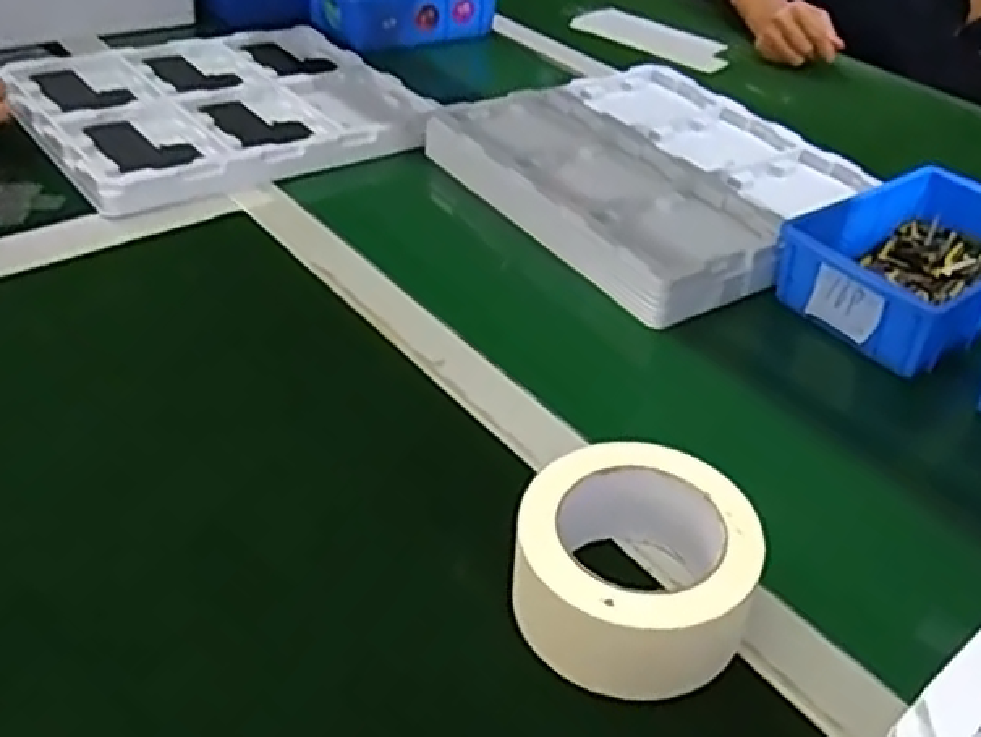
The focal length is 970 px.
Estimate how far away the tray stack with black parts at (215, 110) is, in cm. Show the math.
Edge pixels: (43, 151), (431, 99)
Physical size ≈ 35.2 cm
Apparent size = √((431 - 43)² + (151 - 99)²) = 391 px
Distance = focal length · physical size / apparent size = 970 · 35.2 / 391 = 87.3 cm
